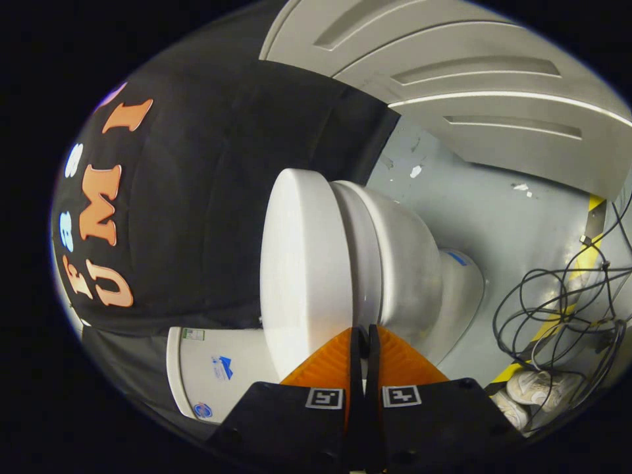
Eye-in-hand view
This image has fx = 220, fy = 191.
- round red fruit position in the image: round red fruit not visible
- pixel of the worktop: no worktop in view
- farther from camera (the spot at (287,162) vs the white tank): the spot at (287,162)
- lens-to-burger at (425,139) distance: no burger in view
